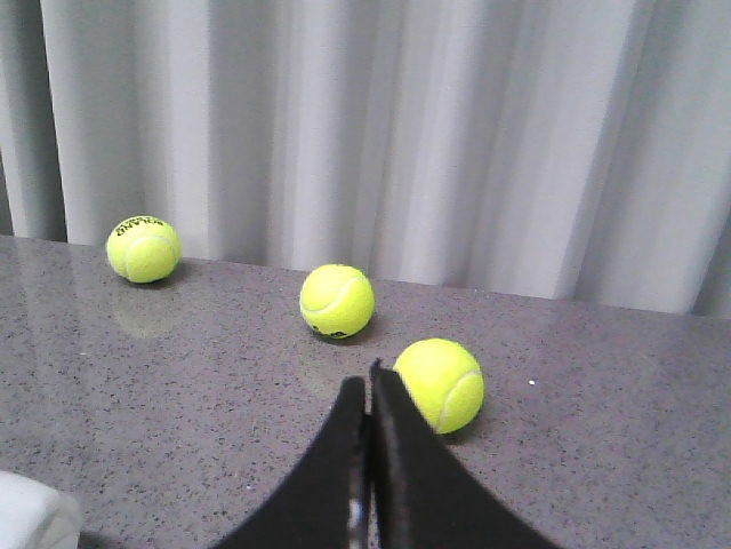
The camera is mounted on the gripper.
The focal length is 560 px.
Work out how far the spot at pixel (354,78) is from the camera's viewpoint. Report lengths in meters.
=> Approx. 0.574 m.
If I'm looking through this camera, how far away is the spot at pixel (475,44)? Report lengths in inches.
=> Approx. 21.7 in.
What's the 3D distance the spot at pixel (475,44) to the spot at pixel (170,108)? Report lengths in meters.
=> Approx. 0.320 m.
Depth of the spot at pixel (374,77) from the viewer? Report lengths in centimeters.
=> Approx. 58.6 cm.
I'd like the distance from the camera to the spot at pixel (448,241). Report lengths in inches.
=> Approx. 25.1 in.
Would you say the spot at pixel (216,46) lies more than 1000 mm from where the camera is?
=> No.
